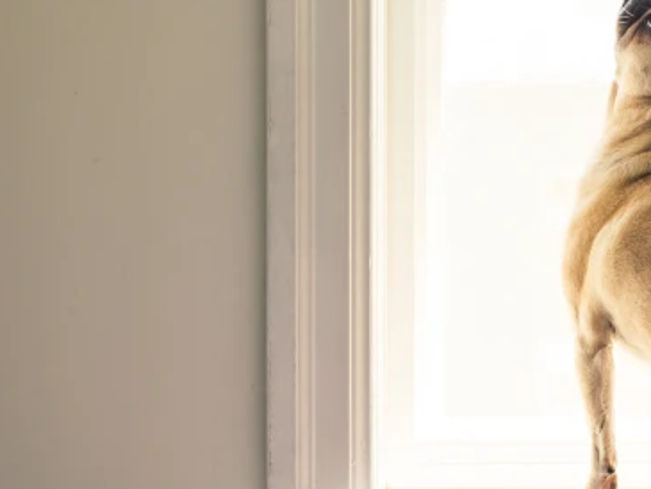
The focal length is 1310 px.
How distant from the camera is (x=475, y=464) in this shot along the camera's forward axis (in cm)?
145

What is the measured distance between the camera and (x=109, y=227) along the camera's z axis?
133cm

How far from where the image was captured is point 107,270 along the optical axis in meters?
1.34

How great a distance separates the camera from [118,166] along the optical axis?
4.37ft

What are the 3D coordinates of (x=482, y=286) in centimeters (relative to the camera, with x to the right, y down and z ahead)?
(18, 5, 150)

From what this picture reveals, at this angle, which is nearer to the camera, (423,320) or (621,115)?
(621,115)

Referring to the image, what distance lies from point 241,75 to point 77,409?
37 cm

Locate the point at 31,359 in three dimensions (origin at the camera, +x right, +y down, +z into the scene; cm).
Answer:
(-30, 12, 134)

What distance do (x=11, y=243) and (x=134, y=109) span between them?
0.18 metres

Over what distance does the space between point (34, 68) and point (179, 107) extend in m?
0.15

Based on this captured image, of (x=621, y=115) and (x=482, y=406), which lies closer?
(x=621, y=115)

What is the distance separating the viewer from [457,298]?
1503mm

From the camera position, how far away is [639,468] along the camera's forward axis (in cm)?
144

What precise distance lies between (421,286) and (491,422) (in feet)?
0.59

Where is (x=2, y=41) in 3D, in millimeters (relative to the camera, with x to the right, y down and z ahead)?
(-322, -202, 1337)

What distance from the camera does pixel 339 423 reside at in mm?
1322

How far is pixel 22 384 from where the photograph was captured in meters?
1.34

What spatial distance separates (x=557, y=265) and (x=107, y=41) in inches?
22.1

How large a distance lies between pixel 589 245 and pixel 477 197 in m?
0.30

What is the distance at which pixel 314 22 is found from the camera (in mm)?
1309
